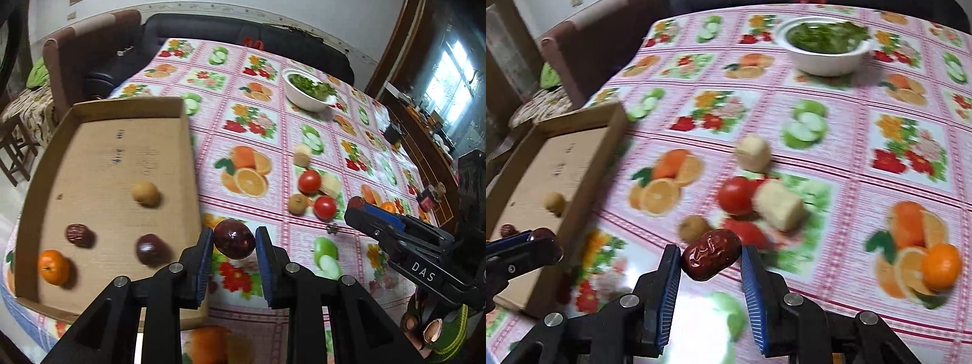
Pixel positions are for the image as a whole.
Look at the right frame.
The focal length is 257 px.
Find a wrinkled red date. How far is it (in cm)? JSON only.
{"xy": [711, 259], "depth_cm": 11.6}
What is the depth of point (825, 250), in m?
0.178
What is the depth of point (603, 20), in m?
1.178
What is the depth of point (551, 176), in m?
0.323
